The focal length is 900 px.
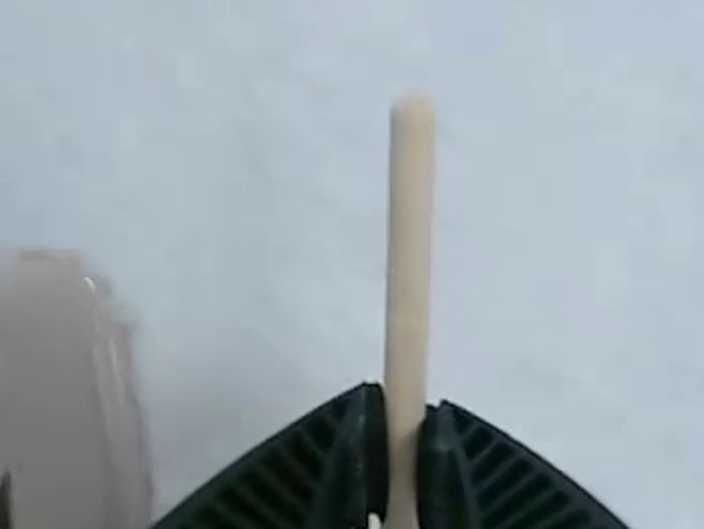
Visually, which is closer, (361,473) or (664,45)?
(361,473)

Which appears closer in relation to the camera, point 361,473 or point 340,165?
point 361,473

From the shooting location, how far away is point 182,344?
208mm

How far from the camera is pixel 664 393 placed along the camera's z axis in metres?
0.180

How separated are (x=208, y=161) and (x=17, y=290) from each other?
49 mm

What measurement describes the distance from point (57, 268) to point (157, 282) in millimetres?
21

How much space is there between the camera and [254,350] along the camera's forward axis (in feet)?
0.664

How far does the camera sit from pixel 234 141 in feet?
0.682

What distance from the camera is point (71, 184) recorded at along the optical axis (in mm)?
218

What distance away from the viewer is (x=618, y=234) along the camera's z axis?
18.4cm

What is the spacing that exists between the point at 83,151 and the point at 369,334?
7.9cm

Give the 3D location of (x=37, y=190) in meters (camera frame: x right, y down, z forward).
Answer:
(-0.072, -0.017, 0.221)

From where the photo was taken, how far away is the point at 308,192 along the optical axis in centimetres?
20.3

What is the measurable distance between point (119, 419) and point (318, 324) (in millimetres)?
51

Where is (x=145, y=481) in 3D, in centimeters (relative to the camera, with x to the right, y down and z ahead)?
(-4.6, 4.9, 21.0)

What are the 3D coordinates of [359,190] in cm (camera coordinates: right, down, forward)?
(0.2, -1.6, 20.0)

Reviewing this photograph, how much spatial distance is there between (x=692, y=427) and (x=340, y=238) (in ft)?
0.278

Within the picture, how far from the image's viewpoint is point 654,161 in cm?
18.4

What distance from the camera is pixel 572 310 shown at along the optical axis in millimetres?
185

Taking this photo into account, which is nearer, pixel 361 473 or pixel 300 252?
pixel 361 473

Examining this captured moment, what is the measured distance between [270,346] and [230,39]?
6.9 centimetres
